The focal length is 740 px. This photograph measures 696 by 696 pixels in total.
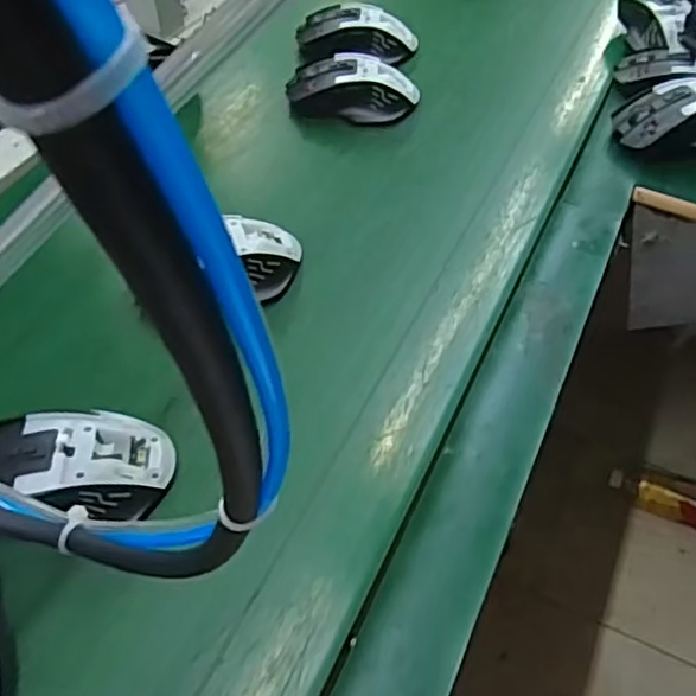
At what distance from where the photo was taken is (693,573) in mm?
1164

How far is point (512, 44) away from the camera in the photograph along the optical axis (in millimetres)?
755

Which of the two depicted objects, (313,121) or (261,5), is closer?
(313,121)

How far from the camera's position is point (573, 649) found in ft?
3.61

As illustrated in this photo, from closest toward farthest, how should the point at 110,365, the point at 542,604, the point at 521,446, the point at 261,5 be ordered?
the point at 521,446
the point at 110,365
the point at 261,5
the point at 542,604

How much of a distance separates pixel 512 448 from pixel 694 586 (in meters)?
0.89

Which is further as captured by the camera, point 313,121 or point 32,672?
point 313,121

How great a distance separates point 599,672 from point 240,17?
987 millimetres

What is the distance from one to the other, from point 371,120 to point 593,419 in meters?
0.81

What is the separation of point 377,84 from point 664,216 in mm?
270

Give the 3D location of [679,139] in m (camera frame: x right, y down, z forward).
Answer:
(0.274, -0.172, 0.589)

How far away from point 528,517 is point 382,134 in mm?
762

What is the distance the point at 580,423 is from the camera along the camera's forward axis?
1270mm

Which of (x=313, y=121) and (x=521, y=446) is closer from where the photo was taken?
(x=521, y=446)

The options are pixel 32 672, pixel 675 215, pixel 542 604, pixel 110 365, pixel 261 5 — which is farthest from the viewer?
pixel 542 604

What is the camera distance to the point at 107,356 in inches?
19.32

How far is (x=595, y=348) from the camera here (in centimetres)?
128.7

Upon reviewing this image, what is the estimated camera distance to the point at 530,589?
1.15 m

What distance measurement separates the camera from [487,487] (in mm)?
424

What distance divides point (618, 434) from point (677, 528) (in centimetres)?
17.4

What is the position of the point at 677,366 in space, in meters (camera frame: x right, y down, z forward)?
(0.603, 0.033, 1.333)

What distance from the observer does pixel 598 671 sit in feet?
3.54

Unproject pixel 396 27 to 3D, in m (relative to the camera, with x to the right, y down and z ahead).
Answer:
(0.048, -0.314, 0.706)
